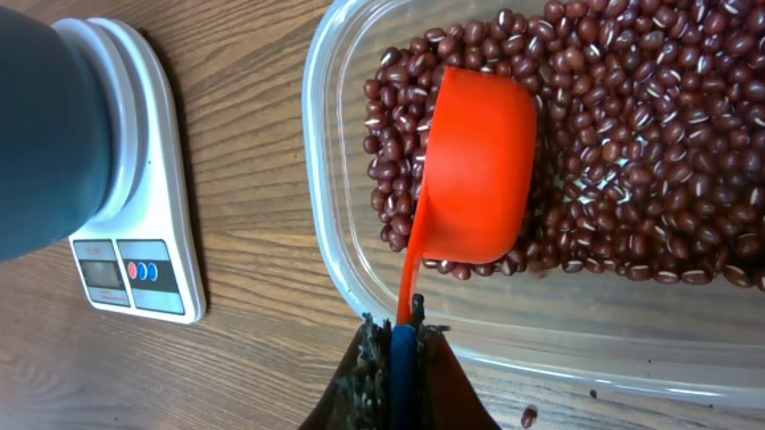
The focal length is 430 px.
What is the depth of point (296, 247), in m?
0.254
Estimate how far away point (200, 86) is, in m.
0.285
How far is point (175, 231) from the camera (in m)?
0.284
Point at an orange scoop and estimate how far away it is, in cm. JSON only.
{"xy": [479, 158], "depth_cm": 12.1}
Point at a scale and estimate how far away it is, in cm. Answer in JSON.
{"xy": [131, 243], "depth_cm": 30.7}
